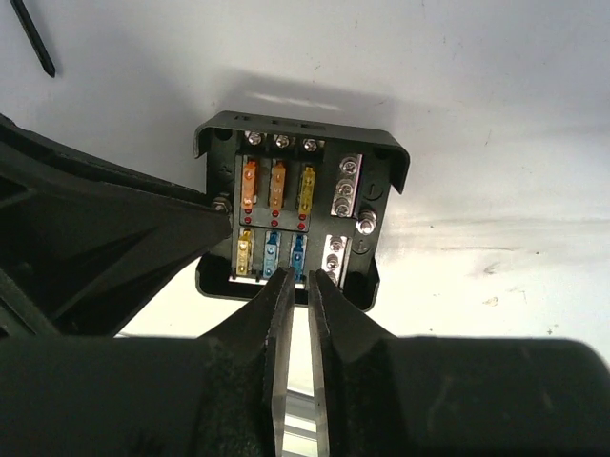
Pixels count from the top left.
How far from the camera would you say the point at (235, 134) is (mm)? 169
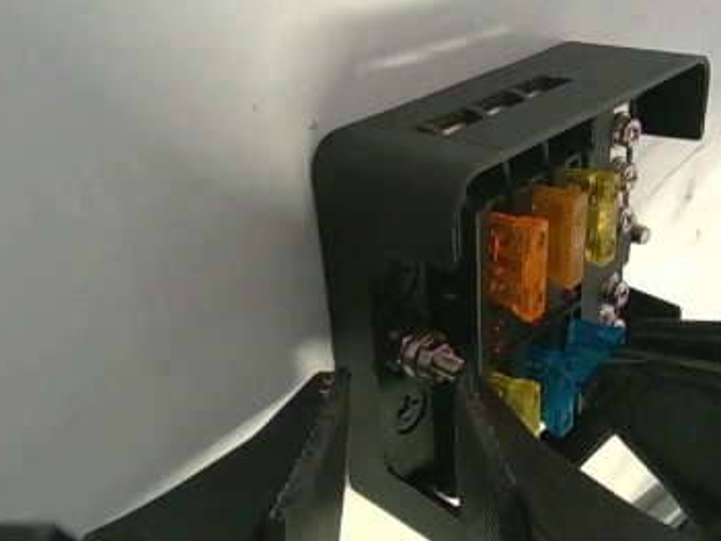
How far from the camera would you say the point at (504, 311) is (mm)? 153
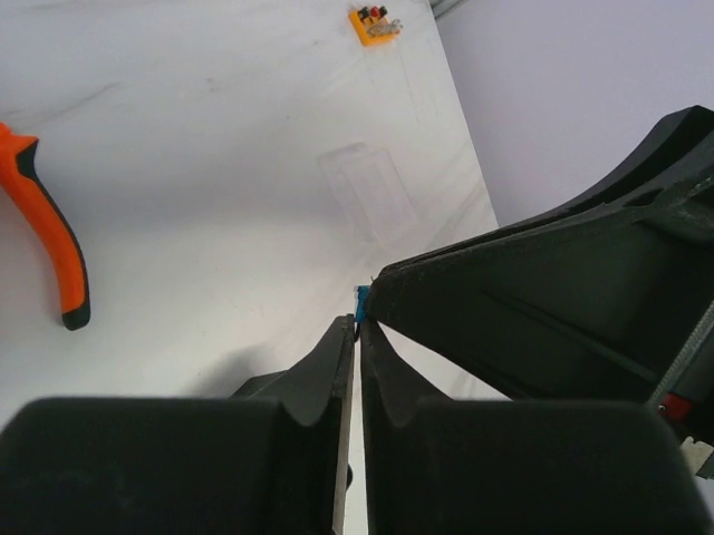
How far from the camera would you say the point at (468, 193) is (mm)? 625
